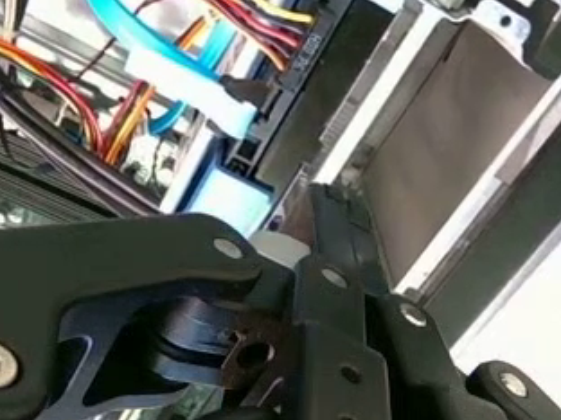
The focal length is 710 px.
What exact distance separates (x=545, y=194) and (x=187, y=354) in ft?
0.454

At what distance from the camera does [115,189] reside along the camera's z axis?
30.4cm

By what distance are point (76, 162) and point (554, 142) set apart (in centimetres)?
19.0

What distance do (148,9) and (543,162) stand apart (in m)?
0.219

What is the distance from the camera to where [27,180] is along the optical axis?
1.212ft

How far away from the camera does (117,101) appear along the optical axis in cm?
37.0

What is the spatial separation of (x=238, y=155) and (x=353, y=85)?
0.134ft

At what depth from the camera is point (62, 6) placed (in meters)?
0.352

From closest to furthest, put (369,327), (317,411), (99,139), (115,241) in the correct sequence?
(317,411) → (115,241) → (369,327) → (99,139)

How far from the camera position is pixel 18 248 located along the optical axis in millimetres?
90

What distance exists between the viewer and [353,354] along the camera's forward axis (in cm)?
9.6

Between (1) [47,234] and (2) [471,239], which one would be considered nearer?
(1) [47,234]

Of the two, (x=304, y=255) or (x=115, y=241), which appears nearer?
(x=115, y=241)

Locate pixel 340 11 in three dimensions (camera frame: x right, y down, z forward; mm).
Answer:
(17, -55, 205)

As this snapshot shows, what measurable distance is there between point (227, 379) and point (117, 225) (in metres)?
0.030

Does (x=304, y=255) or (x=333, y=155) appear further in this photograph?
(x=333, y=155)

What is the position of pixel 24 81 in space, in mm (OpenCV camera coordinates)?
(-118, -59, 333)

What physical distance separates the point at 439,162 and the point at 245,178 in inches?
4.22

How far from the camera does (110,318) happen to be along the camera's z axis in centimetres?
9.5

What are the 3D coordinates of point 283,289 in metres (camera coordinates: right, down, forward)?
(0.000, 0.014, 0.119)

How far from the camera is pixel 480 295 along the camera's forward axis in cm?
22.5

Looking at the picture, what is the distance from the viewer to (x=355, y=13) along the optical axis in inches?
8.09

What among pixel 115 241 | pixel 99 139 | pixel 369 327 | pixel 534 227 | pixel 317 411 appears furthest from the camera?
pixel 99 139
